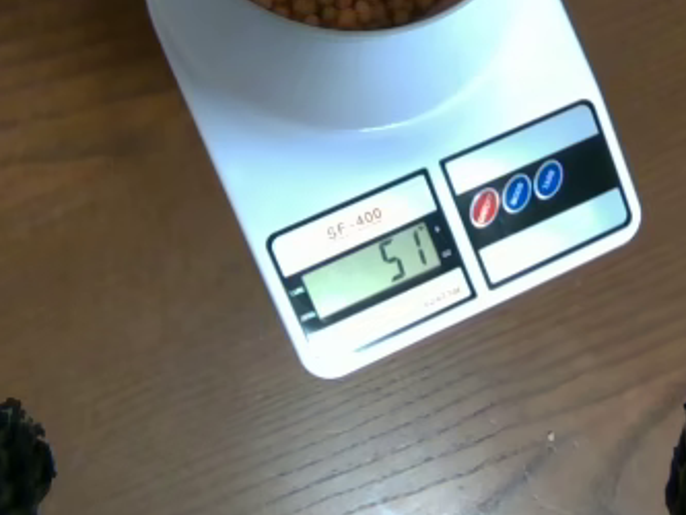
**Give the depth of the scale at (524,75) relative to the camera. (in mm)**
259 mm

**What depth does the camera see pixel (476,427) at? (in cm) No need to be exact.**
28 cm

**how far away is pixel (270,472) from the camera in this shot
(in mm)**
274 mm

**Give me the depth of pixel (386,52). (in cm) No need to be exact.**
22 cm

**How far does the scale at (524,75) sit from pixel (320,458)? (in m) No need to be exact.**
0.17 m

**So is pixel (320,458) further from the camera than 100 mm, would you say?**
Yes

